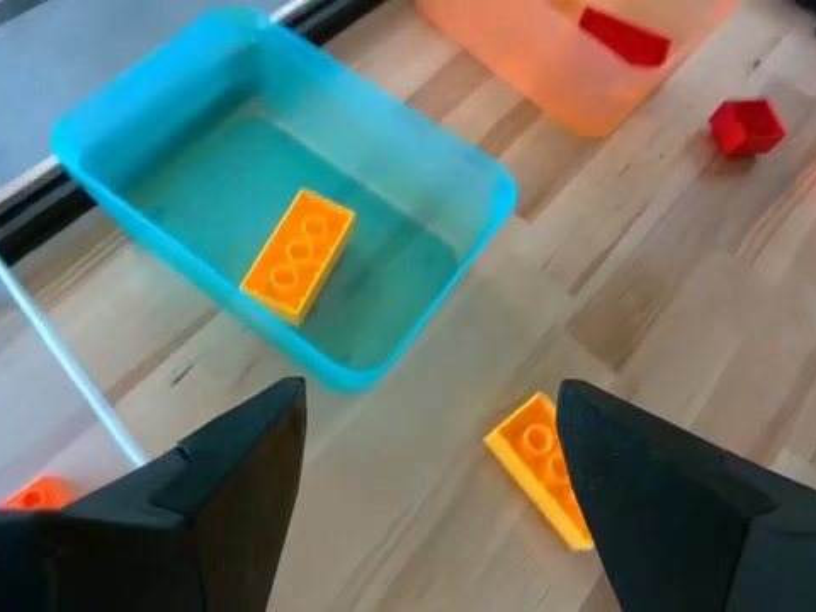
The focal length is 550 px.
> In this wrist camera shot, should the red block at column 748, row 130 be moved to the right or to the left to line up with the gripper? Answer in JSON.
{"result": "left"}
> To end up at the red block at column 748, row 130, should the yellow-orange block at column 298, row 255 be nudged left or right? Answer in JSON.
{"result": "right"}
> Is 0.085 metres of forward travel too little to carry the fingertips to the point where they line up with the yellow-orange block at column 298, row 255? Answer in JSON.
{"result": true}
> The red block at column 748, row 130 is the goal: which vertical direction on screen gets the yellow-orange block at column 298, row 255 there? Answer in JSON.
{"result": "up"}
